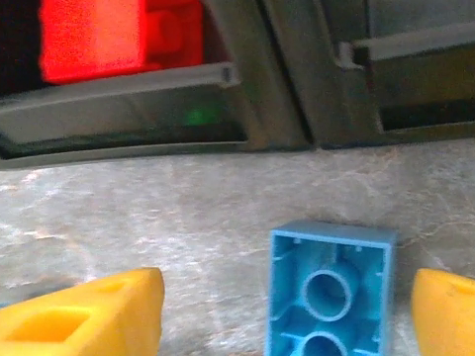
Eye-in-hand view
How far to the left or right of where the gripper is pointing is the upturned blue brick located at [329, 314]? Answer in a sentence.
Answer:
Laterally, the upturned blue brick located at [329, 314] lies away from the gripper tips by 1.0 centimetres to the right.
